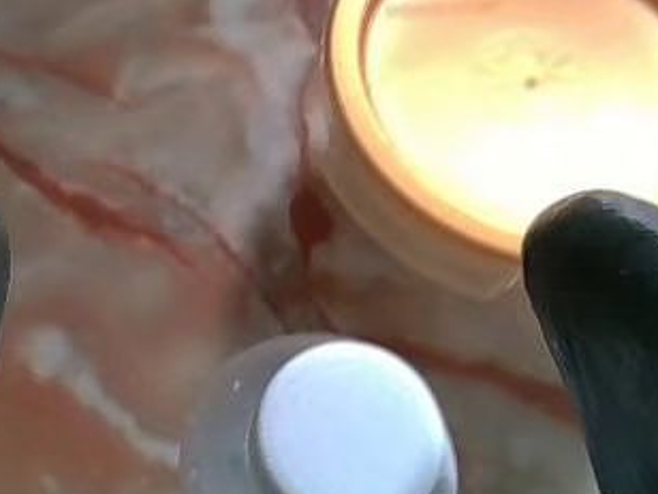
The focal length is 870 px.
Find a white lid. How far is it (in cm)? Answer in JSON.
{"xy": [353, 445], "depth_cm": 13.4}
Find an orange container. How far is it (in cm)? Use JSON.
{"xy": [524, 58], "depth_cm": 26.5}
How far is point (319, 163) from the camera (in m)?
0.305
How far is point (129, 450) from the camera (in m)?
0.263
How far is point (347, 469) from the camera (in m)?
0.133
